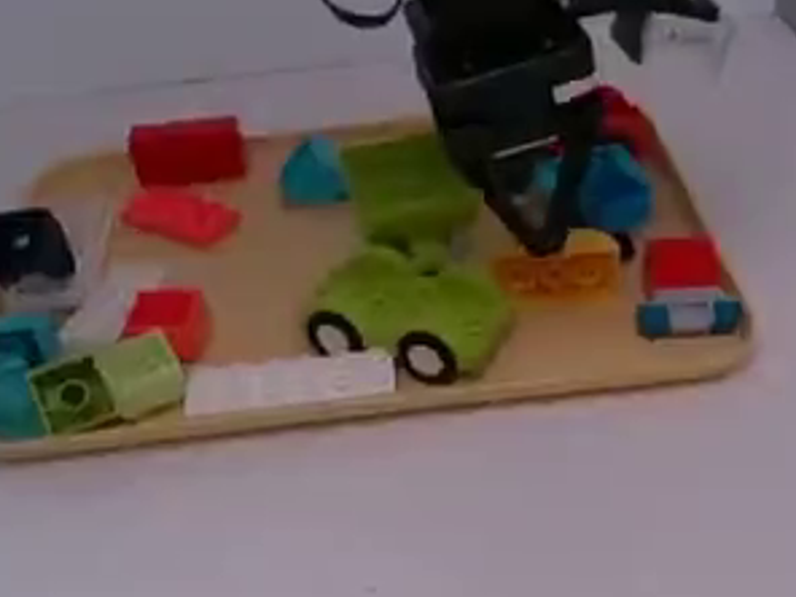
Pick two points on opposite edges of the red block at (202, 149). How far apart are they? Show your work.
Physical size ≈ 6.5 cm
Edge pixels: (133, 158), (243, 145)
Size in pixels = sqrt((243 - 133)^2 + (158 - 145)^2) = 111 px
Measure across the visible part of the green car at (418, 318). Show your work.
Physical size ≈ 9.1 cm
Edge pixels: (318, 290), (499, 341)
Size in pixels = sqrt((499 - 318)^2 + (341 - 290)^2) = 188 px
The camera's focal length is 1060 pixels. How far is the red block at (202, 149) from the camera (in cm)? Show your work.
Distance from the camera = focal length * physical size / size in pixels = 1060 * 6.5 / 111 = 62.1 cm
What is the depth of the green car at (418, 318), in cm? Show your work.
Distance from the camera = focal length * physical size / size in pixels = 1060 * 9.1 / 188 = 51.3 cm
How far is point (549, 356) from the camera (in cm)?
50.4
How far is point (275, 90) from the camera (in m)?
0.736
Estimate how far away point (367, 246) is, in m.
0.542
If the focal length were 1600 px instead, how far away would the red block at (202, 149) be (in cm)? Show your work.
Distance from the camera = focal length * physical size / size in pixels = 1600 * 6.5 / 111 = 93.7 cm
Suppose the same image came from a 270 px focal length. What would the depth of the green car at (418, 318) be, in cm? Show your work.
Distance from the camera = focal length * physical size / size in pixels = 270 * 9.1 / 188 = 13.1 cm
